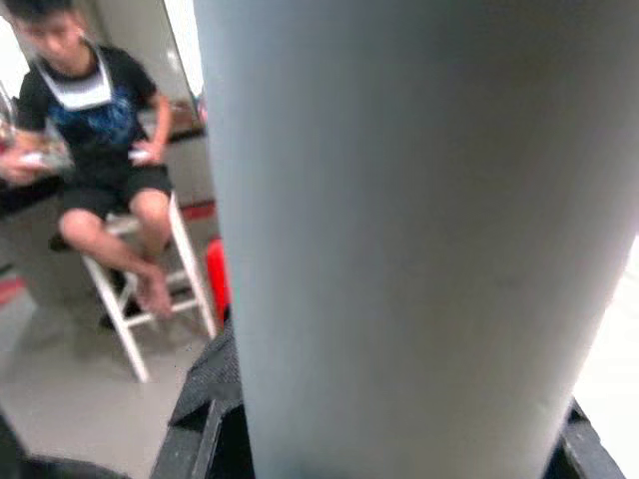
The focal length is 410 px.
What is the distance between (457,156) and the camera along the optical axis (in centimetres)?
4.0

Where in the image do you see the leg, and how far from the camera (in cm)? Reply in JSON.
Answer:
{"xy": [399, 231], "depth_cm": 4.3}

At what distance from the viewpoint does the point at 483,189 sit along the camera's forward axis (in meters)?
0.041

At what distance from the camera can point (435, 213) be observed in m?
0.042

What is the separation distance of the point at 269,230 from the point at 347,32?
0.076 feet

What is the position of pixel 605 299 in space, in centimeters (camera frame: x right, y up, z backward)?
(3.6, -0.8, -5.0)

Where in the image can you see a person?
(101,131)

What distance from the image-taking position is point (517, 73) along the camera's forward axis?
3.7 centimetres

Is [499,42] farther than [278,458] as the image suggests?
No

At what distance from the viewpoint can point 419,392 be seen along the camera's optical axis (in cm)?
5.1

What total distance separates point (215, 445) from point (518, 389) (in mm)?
43

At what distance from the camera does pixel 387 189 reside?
0.042 metres

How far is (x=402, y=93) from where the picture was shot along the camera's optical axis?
3.8 cm

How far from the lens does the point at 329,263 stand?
0.152 feet

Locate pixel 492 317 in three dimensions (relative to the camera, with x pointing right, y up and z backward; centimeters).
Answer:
(2.0, -1.0, -4.6)
